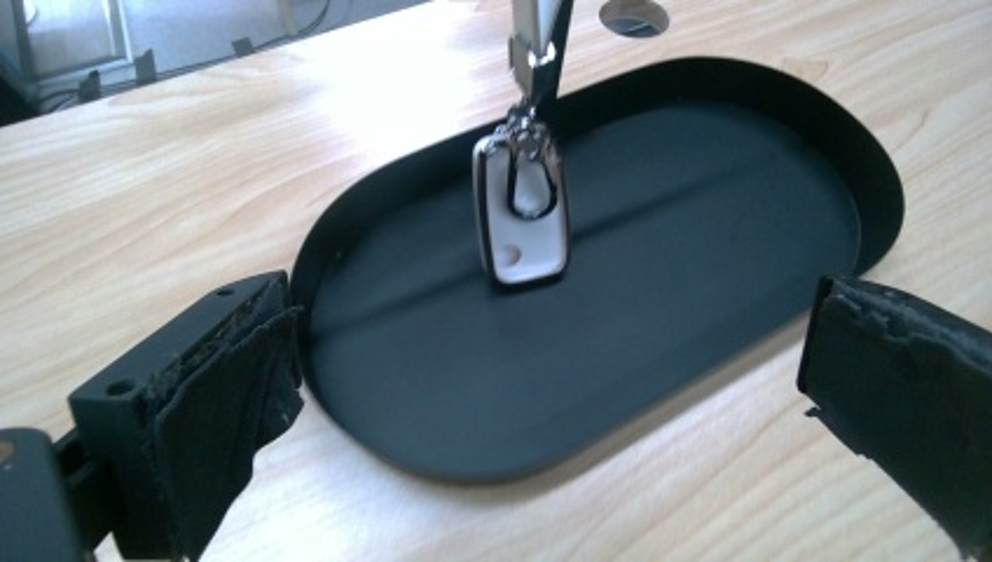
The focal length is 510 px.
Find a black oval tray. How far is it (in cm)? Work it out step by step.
Position in the image: (735, 190)
Edges: (313, 392), (855, 121)
Span in the image = sqrt((855 - 313)^2 + (392 - 121)^2) = 606 px
Physical span ≈ 30.1 cm
Depth = focal length * physical span / span in the image = 510 * 30.1 / 606 = 25.3 cm
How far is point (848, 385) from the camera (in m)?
0.080
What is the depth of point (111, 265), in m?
0.247
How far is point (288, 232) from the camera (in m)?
0.259
